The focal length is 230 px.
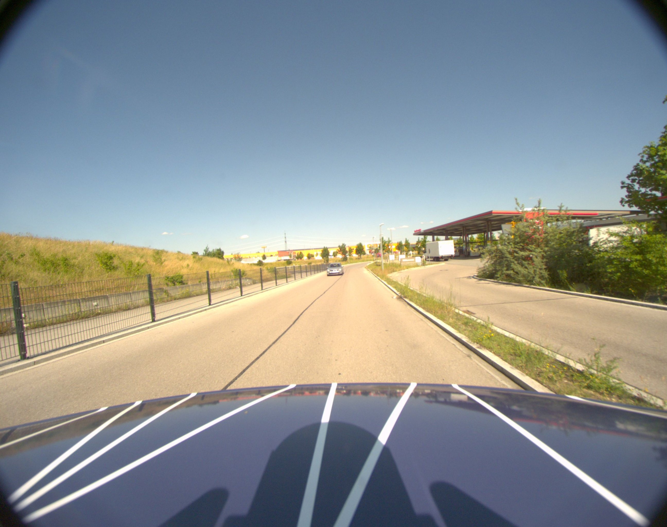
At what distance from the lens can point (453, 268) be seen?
76.6ft

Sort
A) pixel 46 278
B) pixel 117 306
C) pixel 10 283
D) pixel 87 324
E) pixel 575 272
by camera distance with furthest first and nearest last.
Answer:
pixel 46 278
pixel 10 283
pixel 117 306
pixel 575 272
pixel 87 324

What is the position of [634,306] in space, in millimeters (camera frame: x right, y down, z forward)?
(7592, 1014, 5926)

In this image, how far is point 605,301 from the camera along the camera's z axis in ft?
20.8

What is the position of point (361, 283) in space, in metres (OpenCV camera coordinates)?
(1.89, 1.24, 16.49)

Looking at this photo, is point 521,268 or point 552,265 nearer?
point 552,265

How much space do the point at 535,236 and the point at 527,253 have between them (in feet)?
3.95

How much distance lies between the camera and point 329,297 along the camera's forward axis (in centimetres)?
1098

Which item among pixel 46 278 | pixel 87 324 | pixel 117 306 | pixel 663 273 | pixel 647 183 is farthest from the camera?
pixel 46 278

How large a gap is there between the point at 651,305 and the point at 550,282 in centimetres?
332

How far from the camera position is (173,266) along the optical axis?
2086cm

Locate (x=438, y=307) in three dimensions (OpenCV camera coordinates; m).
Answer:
(2.96, 1.17, 6.71)

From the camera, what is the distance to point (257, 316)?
25.6ft

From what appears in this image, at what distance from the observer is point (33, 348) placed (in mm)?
5640

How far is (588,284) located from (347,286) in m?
10.9

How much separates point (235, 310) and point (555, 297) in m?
11.0

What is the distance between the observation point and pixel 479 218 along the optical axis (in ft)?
114

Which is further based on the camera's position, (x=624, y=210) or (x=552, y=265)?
(x=552, y=265)

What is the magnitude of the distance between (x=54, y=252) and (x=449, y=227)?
52.2 metres

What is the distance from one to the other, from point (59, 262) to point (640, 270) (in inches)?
1023

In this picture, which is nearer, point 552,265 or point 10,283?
point 552,265

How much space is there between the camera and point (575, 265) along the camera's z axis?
30.5 feet

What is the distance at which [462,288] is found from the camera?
11.0 metres
